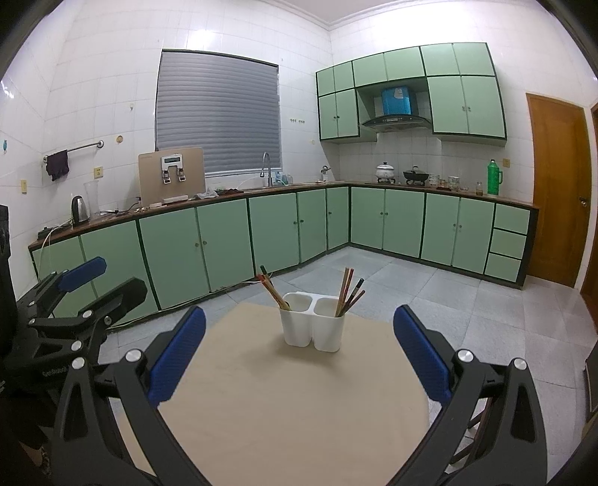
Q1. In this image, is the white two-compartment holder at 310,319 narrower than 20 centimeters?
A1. Yes

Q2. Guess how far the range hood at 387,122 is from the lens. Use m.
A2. 2.109 meters

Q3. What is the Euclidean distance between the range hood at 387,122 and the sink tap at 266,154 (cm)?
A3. 135.4 centimeters

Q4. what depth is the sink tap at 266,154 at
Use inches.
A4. 84.9 inches

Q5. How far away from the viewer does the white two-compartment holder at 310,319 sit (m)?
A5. 0.486 meters

